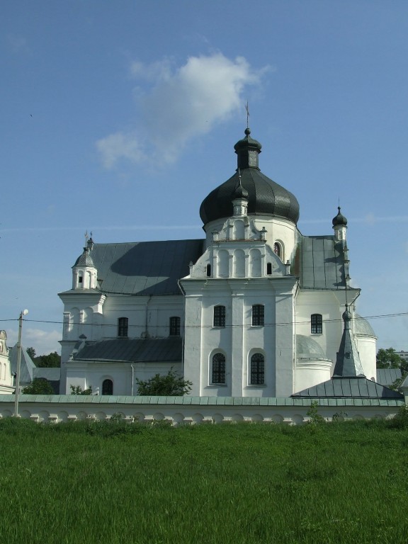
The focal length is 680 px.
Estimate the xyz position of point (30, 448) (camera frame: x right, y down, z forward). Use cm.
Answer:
(-409, 415, 1596)

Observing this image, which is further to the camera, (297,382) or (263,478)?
(297,382)

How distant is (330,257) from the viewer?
137 feet

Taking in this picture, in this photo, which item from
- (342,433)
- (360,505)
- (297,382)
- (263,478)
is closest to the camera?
(360,505)

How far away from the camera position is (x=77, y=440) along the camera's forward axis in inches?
693

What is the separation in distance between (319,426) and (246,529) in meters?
11.9

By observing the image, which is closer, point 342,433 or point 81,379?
point 342,433

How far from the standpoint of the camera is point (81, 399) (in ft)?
75.8

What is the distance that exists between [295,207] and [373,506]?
3286cm

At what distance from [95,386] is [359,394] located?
1652cm

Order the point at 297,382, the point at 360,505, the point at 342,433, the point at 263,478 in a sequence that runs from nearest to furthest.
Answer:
the point at 360,505, the point at 263,478, the point at 342,433, the point at 297,382

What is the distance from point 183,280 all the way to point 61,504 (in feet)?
88.8

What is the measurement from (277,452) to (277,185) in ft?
89.9

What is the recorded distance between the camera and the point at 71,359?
128 ft

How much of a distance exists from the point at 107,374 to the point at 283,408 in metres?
18.6

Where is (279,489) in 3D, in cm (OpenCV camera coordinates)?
(126, 362, 1130)

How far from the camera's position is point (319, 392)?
94.2 feet

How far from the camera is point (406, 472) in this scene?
1268 centimetres

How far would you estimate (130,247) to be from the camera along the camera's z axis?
45.4 metres

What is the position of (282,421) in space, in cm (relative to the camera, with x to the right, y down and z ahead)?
(258, 490, 2222)

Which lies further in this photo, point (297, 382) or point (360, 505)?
point (297, 382)

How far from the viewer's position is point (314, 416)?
2106cm

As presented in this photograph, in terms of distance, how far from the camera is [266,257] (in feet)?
121
